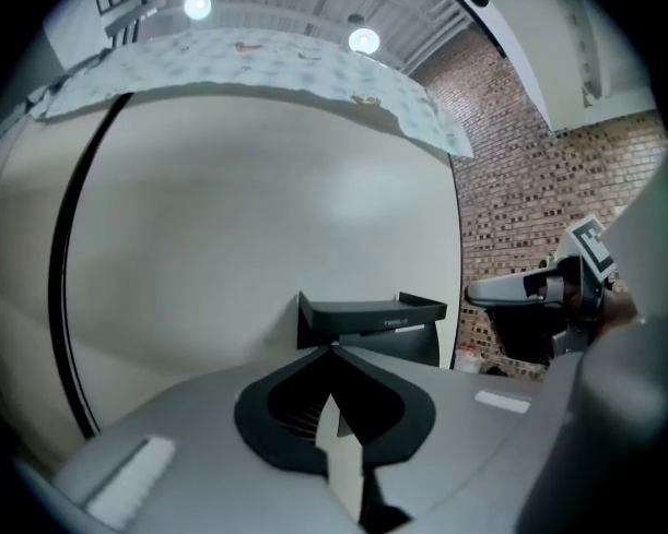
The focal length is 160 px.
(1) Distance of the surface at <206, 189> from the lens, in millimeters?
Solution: I'd estimate 187 millimeters.
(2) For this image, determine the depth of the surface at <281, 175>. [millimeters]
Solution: I'd estimate 226 millimeters.
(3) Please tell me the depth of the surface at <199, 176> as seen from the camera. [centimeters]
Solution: Looks like 18.3 centimeters.
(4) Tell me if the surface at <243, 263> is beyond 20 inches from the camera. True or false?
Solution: False.
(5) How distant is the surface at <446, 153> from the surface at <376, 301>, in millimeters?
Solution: roughly 507 millimeters
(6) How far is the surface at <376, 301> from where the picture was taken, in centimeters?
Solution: 26.1 centimeters, roughly.
